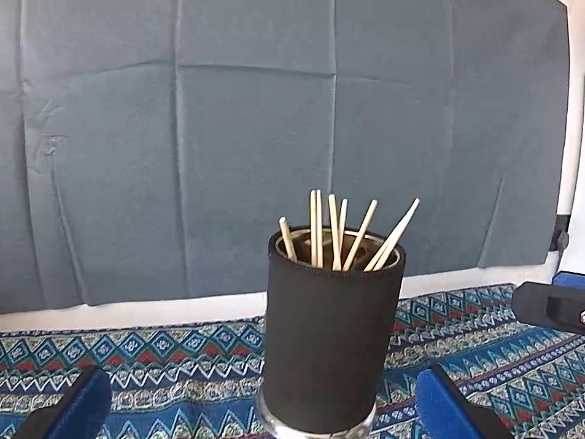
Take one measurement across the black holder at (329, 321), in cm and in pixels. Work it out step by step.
True size ≈ 9.8 cm
Edges: (265, 335), (388, 344)
Size in the image = √((388 − 265)² + (344 − 335)²) = 123 px
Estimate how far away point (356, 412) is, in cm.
30.0
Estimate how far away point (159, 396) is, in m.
0.349
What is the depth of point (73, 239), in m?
0.451
